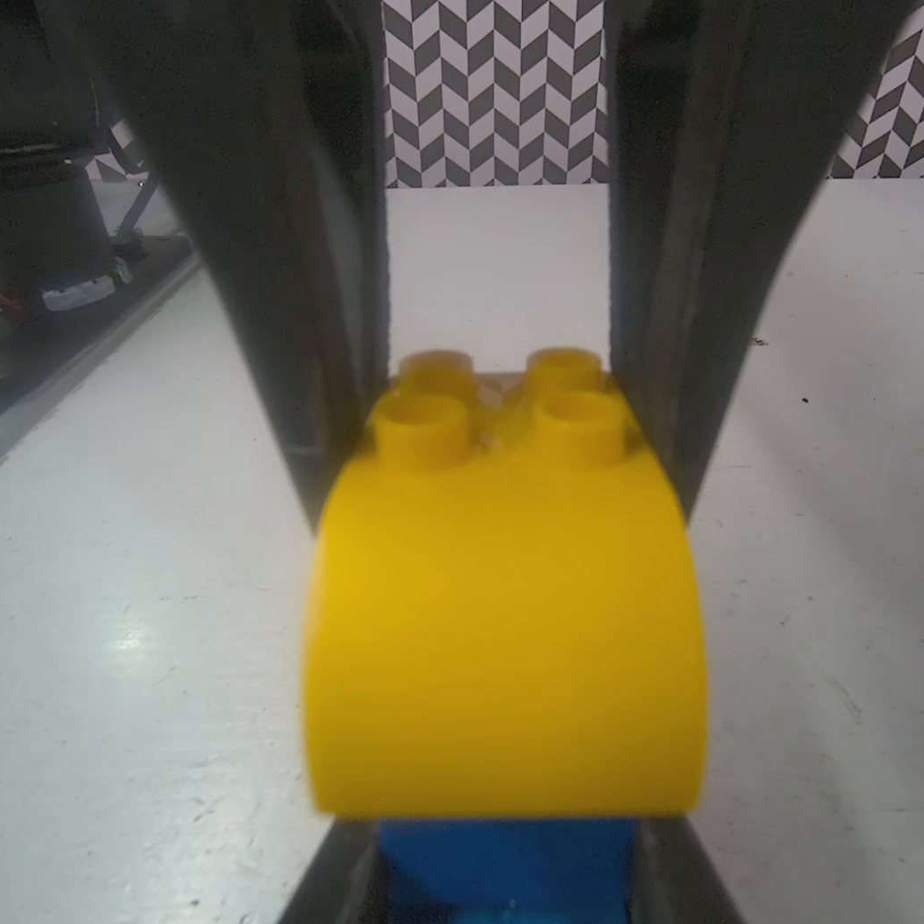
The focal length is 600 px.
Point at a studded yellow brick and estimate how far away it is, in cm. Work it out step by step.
Position in the image: (502, 632)
Edge pixels: (312, 586), (693, 581)
Span in the image = sqrt((693 - 312)**2 + (586 - 581)**2) = 381 px
True span ~ 3.6 cm
Depth = focal length * true span / span in the image = 600 * 3.6 / 381 = 5.7 cm
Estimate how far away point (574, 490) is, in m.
0.061
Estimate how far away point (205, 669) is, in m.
0.144
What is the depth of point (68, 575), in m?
0.168
